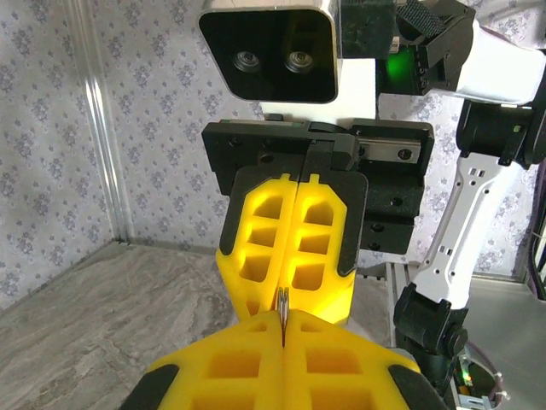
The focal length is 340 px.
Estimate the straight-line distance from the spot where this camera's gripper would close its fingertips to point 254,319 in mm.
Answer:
13

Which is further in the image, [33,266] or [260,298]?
[33,266]

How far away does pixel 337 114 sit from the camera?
16.7cm

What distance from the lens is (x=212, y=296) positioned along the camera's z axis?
0.683 meters

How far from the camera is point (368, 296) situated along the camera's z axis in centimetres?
67.9

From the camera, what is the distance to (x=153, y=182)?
89.6cm

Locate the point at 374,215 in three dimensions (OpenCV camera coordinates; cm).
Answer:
(4.8, 0.5, 16.6)

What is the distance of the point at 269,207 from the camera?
0.134m

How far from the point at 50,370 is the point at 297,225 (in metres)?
0.589

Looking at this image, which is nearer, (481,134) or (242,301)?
(242,301)

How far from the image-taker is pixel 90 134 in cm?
84.1

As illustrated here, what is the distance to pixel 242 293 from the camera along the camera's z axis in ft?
0.378

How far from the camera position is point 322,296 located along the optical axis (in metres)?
0.111

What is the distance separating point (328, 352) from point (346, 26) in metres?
0.093

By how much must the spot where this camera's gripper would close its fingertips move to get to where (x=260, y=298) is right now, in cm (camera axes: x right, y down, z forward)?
(-0.7, -0.4, 2.0)

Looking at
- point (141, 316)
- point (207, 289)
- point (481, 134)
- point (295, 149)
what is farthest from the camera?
point (207, 289)

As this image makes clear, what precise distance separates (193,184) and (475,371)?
0.705m

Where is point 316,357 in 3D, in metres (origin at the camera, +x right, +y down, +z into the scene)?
(0.008, 0.032, 0.071)

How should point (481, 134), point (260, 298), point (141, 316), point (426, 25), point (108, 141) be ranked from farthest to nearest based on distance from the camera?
point (108, 141)
point (141, 316)
point (481, 134)
point (426, 25)
point (260, 298)

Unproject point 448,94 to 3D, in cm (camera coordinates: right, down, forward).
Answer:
(14.8, -9.6, 28.6)

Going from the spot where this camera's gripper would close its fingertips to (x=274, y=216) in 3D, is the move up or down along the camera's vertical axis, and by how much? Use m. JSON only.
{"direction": "up", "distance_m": 0.031}

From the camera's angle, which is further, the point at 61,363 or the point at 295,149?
the point at 61,363

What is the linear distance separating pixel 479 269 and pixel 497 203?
1.357 ft

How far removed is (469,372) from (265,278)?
548mm

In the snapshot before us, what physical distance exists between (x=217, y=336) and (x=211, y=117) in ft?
2.505

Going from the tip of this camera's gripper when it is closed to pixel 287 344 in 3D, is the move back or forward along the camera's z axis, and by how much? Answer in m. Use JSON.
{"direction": "back", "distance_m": 0.022}

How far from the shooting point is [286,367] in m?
0.063
